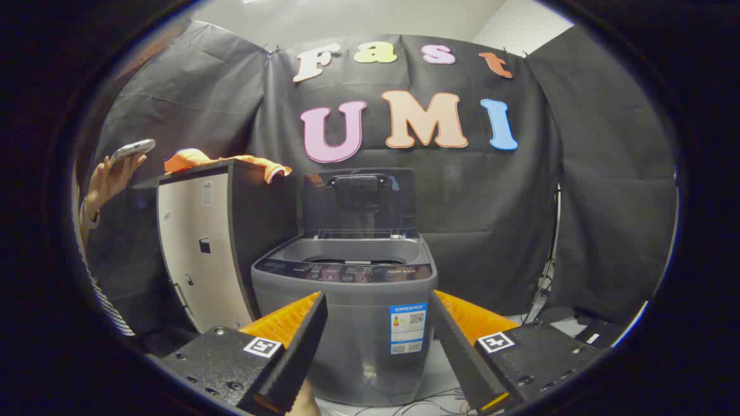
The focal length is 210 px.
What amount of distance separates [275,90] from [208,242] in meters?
0.978

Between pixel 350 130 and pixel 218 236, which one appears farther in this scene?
pixel 350 130

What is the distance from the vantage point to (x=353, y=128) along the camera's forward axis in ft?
2.595

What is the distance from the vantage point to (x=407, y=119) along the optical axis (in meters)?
0.758

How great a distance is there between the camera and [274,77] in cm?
87.2

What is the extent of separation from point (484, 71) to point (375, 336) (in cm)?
126.7

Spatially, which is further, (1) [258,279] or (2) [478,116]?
(2) [478,116]

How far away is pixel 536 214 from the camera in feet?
2.297

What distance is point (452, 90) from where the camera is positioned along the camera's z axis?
2.404 feet

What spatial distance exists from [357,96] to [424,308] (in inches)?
36.07

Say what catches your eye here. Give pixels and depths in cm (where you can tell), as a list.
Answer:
- dark cabinet (204, 247): 35.5 cm
- grey top-loading washing machine (350, 330): 29.9 cm
- phone (132, 149)

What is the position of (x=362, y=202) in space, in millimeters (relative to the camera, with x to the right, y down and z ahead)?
(-25, -18, 643)

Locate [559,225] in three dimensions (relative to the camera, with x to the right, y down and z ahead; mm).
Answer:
(896, 88, 674)

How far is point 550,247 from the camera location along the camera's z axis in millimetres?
699

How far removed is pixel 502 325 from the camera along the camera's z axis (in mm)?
79

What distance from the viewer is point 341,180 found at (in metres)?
0.637

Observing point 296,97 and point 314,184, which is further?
point 296,97

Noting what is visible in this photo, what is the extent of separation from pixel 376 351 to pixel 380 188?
19.73 inches
